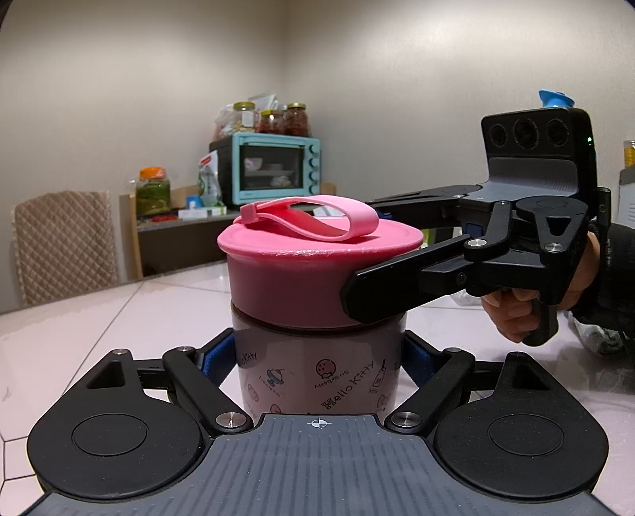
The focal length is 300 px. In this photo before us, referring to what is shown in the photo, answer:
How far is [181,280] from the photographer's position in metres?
0.488

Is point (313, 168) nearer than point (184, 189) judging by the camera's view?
No

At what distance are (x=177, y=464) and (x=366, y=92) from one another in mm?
1310

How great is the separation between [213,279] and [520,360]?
0.487 meters

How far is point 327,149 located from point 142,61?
0.967m

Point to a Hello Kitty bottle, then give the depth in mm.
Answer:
[314, 369], 98 mm

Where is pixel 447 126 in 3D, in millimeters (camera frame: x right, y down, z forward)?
(451, -476, 908)

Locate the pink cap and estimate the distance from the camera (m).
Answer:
[294, 286], 0.094 m

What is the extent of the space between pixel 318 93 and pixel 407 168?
60.5 cm

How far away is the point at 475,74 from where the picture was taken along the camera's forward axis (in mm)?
775

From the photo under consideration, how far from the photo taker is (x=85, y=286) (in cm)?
83.5

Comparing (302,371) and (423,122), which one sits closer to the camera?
(302,371)

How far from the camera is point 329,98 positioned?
1.237 m

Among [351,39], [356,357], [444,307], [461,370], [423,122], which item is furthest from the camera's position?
[351,39]

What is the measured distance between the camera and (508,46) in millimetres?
650

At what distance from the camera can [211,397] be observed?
0.070 metres

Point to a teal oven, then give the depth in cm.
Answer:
(278, 167), 123.5 cm

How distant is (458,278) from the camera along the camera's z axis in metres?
0.094

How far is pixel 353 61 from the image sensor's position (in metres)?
1.102

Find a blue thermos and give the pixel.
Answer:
(556, 99)

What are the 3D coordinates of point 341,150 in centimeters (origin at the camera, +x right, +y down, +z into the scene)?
(9.6, -48.7, 125.5)
